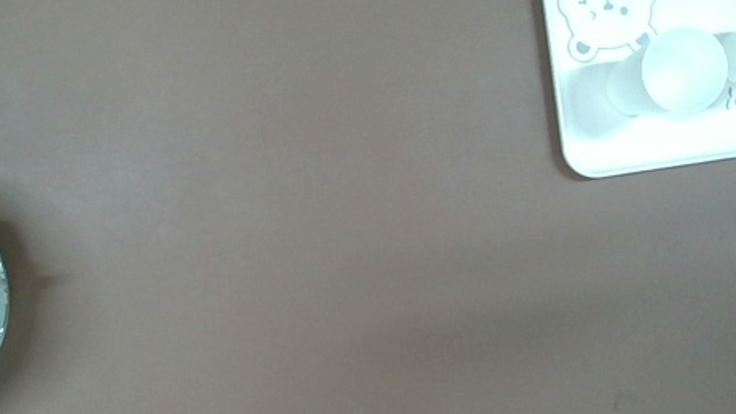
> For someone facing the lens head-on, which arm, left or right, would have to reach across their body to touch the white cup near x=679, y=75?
Right.
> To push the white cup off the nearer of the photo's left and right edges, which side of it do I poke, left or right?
Left.
